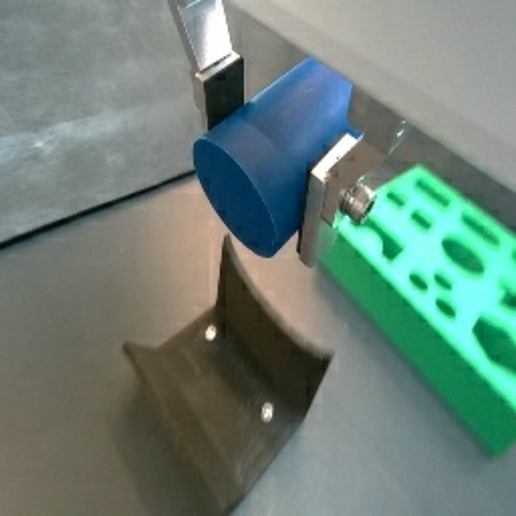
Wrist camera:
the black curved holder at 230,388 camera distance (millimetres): 273
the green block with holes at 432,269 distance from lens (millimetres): 350
